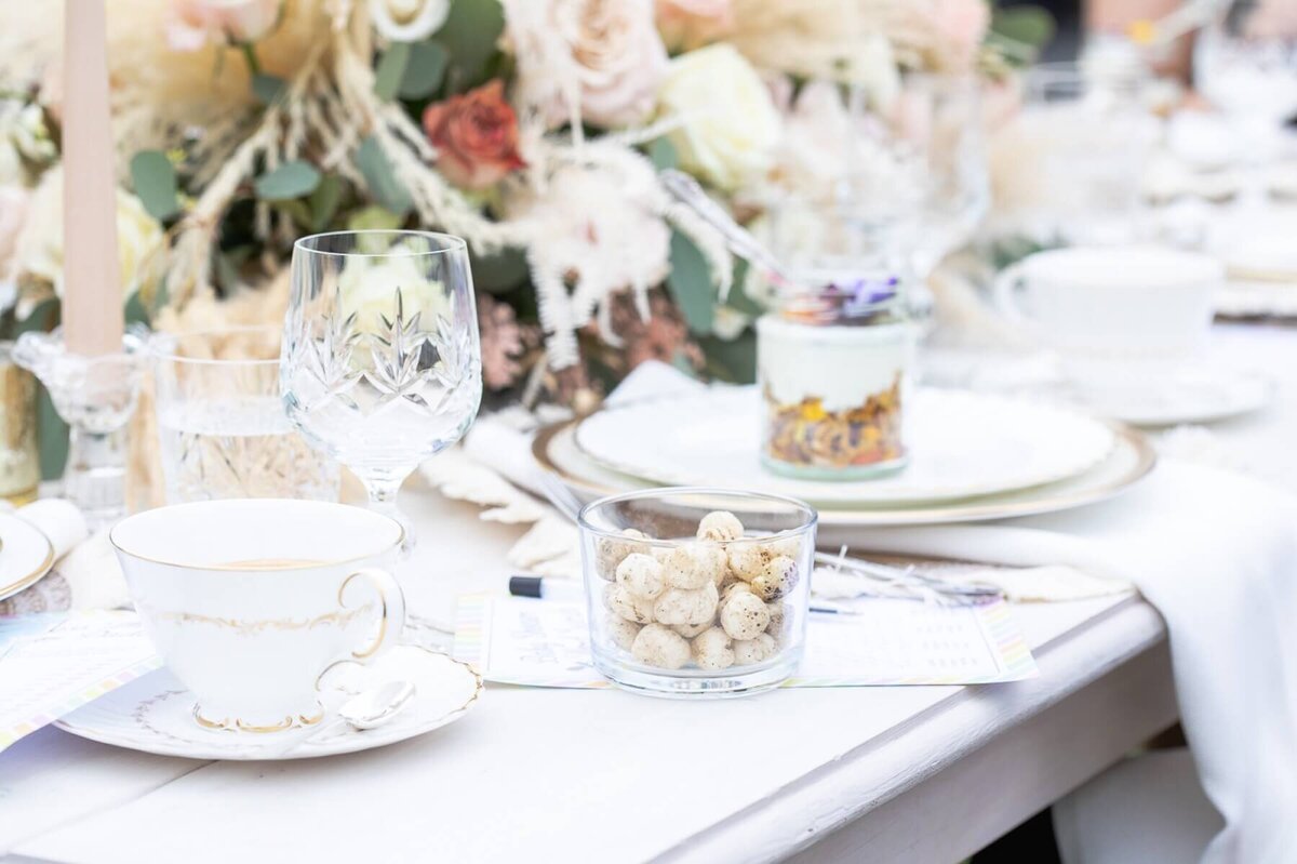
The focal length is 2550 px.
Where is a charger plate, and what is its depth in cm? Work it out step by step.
Location: (973, 508)
Edge pixels: (537, 462), (1134, 482)
Size in pixels = √((1134 − 537)² + (482 − 462)²) = 597 px
Actual size ≈ 26.1 cm
Distance = focal length × actual size ÷ size in pixels = 2550 × 26.1 ÷ 597 = 111.5 cm
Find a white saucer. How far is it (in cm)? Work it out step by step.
Location: (179, 731)
Edge pixels: (58, 727), (479, 695)
Size in pixels = √((479 − 58)² + (727 − 695)²) = 422 px
Actual size ≈ 14.5 cm
Distance = focal length × actual size ÷ size in pixels = 2550 × 14.5 ÷ 422 = 87.6 cm
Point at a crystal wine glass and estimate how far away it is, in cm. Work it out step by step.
Location: (382, 353)
Edge pixels: (378, 231), (408, 550)
Size in pixels = √((408 − 378)² + (550 − 231)²) = 320 px
Actual size ≈ 12.1 cm
Distance = focal length × actual size ÷ size in pixels = 2550 × 12.1 ÷ 320 = 96.4 cm
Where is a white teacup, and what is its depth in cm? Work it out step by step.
Location: (262, 601)
Edge pixels: (132, 596), (402, 603)
Size in pixels = √((402 − 132)² + (603 − 596)²) = 270 px
Actual size ≈ 9.1 cm
Distance = focal length × actual size ÷ size in pixels = 2550 × 9.1 ÷ 270 = 85.9 cm
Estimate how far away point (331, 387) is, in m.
0.955
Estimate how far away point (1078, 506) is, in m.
1.109
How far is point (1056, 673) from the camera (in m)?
0.967
